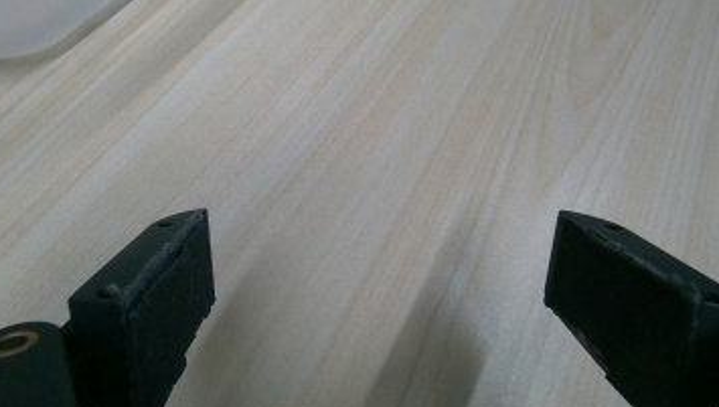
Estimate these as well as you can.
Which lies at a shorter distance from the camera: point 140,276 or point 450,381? point 140,276
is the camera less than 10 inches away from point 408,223 yep
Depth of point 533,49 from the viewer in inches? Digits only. 6.8
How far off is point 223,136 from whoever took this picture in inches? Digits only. 5.3
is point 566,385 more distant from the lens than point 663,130 nope
